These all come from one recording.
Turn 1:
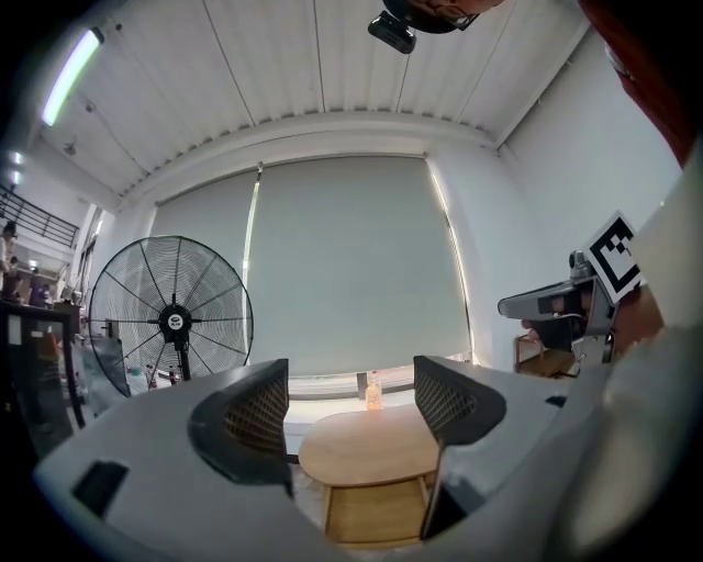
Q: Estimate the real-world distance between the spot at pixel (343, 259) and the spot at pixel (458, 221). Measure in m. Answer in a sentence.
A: The vector from the spot at pixel (343, 259) to the spot at pixel (458, 221) has a length of 1.06 m.
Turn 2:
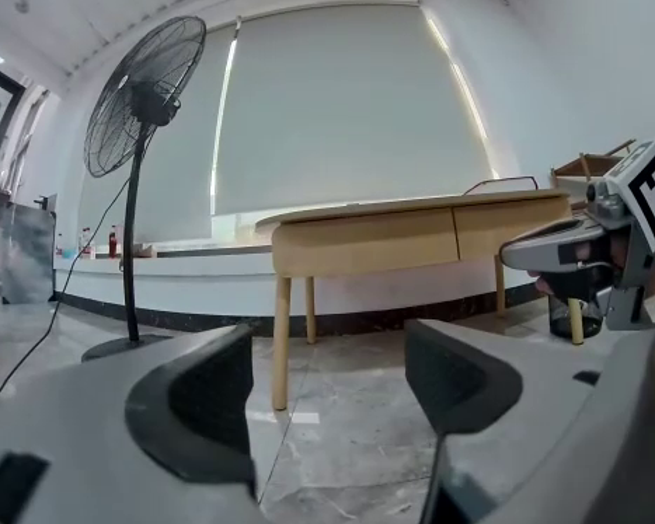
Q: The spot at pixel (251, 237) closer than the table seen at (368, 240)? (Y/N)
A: N
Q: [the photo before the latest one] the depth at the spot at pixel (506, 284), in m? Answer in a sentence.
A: The spot at pixel (506, 284) sits 1.05 m from the camera.
